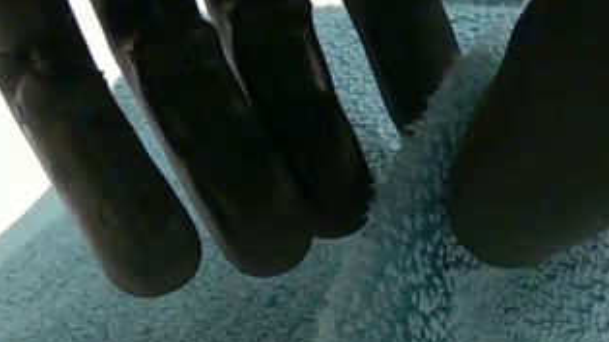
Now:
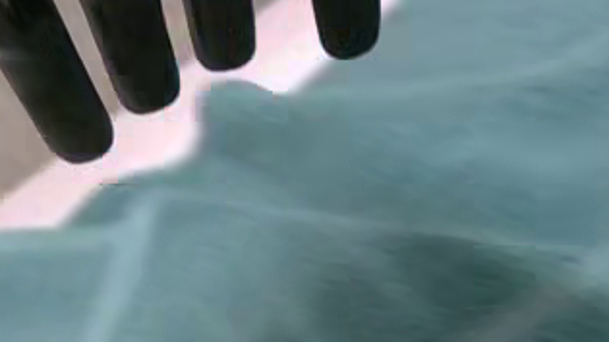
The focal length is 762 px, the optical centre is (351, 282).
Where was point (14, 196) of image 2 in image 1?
out of view
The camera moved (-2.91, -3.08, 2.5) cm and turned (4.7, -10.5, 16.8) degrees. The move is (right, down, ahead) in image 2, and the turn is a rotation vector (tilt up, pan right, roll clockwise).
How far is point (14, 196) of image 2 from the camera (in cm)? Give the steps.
Same point in image 1: out of view, so can't triangulate
Depth by eye ≈ 68.0 cm
